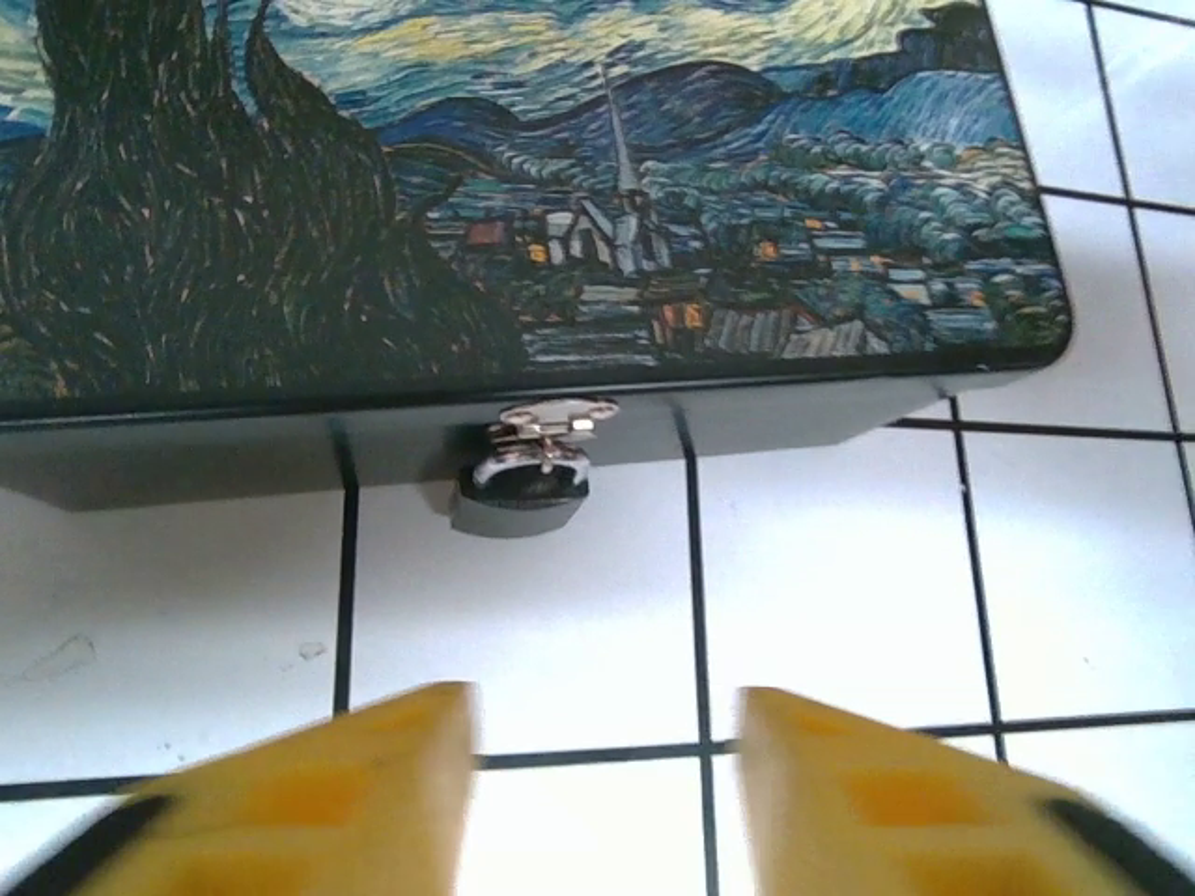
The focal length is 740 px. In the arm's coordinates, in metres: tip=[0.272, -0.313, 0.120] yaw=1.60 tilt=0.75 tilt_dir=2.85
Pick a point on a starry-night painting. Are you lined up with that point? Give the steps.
Starry-night painting: at (561, 187)
Where the gripper would land if lowered straight down: (484, 676)
Offset right in the picture ≈ 0.000 m
Offset up in the picture ≈ 0.094 m
Picture right, in the arm's axes = (cos(yaw), sin(yaw)) = (cos(1.60), sin(1.60)) = (-0.029, 1.000)
Picture up, in the arm's axes = (-sin(yaw), cos(yaw)) = (-1.000, -0.029)
Move = offset right × picture right + offset up × picture up = 0.000 × (-0.029, 1.000) + 0.094 × (-1.000, -0.029) = (-0.094, -0.003) m
Goal = tip + move = (0.272, -0.313) + (-0.094, -0.003) = (0.178, -0.316) m
Distance to move = √((-0.094)² + (-0.003)²) = 0.094 m
Lined up (within 0.02 m)? 0.094 ≥ 0.02, so no
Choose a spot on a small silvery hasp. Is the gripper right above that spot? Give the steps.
Small silvery hasp: at (548, 422)
Where the gripper would land if lowered straight down: (484, 676)
Offset right in the picture ≈ 0.002 m
Offset up in the picture ≈ 0.052 m
Picture right, in the arm's axes = (cos(yaw), sin(yaw)) = (cos(1.60), sin(1.60)) = (-0.029, 1.000)
Picture up, in the arm's axes = (-sin(yaw), cos(yaw)) = (-1.000, -0.029)
Move = offset right × picture right + offset up × picture up = 0.002 × (-0.029, 1.000) + 0.052 × (-1.000, -0.029) = (-0.052, 0.000) m
Goal = tip + move = (0.272, -0.313) + (-0.052, 0.000) = (0.220, -0.313) m
Distance to move = √((-0.052)² + 0.000²) = 0.052 m
Lined up (within 0.02 m)? 0.052 ≥ 0.02, so no
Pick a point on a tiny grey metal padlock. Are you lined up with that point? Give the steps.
Tiny grey metal padlock: at (525, 493)
Where the gripper would land if lowered straight down: (484, 676)
Offset right in the picture ≈ 0.003 m
Offset up in the picture ≈ 0.043 m
Picture right, in the arm's axes = (cos(yaw), sin(yaw)) = (cos(1.60), sin(1.60)) = (-0.029, 1.000)
Picture up, in the arm's axes = (-sin(yaw), cos(yaw)) = (-1.000, -0.029)
Move = offset right × picture right + offset up × picture up = 0.003 × (-0.029, 1.000) + 0.043 × (-1.000, -0.029) = (-0.043, 0.002) m
Goal = tip + move = (0.272, -0.313) + (-0.043, 0.002) = (0.229, -0.311) m
Distance to move = √((-0.043)² + 0.002²) = 0.043 m
Lined up (within 0.02 m)? 0.043 ≥ 0.02, so no
